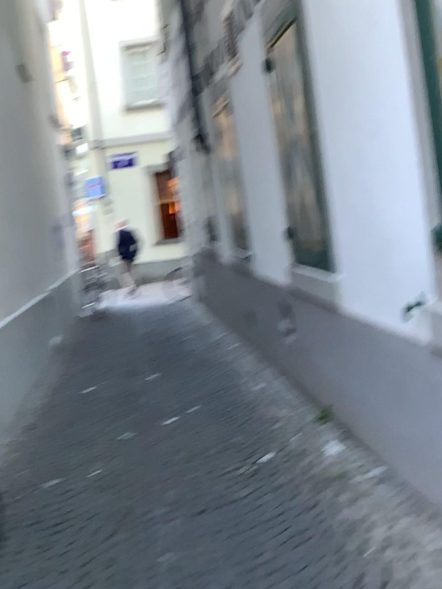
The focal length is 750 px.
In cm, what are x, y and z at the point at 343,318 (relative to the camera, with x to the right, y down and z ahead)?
(63, 12, 390)

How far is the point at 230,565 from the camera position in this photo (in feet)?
9.44

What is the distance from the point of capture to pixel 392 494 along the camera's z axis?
3277 millimetres

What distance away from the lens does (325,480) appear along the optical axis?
360 cm

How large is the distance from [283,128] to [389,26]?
1.92 m

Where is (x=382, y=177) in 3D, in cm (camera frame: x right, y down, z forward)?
(64, -47, 301)

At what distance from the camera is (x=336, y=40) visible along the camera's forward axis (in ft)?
10.8

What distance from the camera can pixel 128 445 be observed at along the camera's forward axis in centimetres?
460

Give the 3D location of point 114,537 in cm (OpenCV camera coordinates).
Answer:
(-46, 105, 328)

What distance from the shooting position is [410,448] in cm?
313

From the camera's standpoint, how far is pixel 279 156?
15.4ft

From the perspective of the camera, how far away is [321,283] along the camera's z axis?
4239mm

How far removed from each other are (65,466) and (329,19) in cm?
277

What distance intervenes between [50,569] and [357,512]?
1.26 m

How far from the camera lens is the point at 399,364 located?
122 inches
